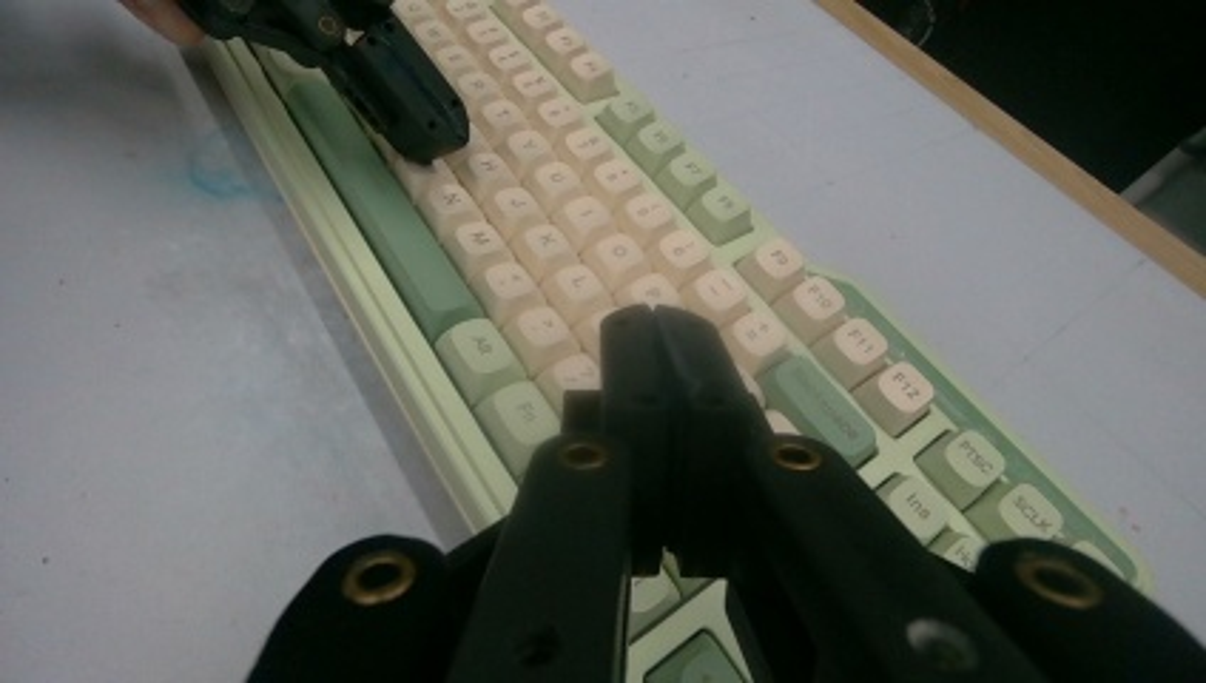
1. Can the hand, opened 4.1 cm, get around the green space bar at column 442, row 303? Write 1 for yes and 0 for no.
1
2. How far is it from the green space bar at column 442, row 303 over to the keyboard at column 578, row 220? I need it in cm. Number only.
5.6
